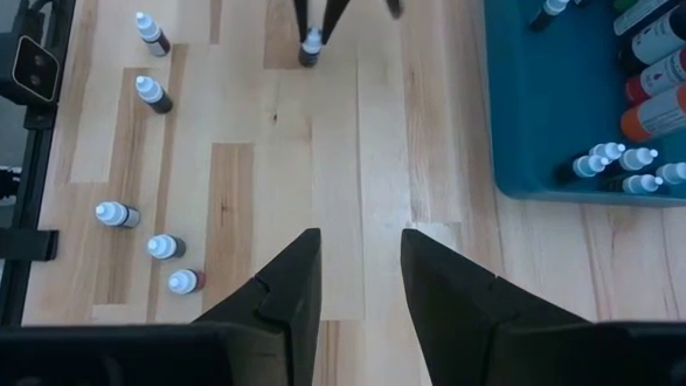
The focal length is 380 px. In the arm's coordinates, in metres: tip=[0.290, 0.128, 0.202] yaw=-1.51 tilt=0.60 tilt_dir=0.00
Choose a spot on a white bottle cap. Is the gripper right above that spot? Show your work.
White bottle cap: at (185, 280)
Where the gripper would land: (327, 261)
Error right in the image ≈ -0.107 m
Error up in the image ≈ -0.016 m
Image right, in the arm's axes = (cos(yaw), sin(yaw)) = (cos(-1.51), sin(-1.51)) = (0.061, -0.998)
Image up, in the arm's axes = (-sin(yaw), cos(yaw)) = (0.998, 0.061)
Move = error right × image right + error up × image up = -0.107 × (0.061, -0.998) + (-0.016) × (0.998, 0.061) = (-0.022, 0.106) m
New position = tip + move = (0.290, 0.128) + (-0.022, 0.106) = (0.268, 0.234) m
Distance to move = √((-0.022)² + 0.106²) = 0.108 m
Lined up (within 0.02 m)? 0.108 ≥ 0.02, so no
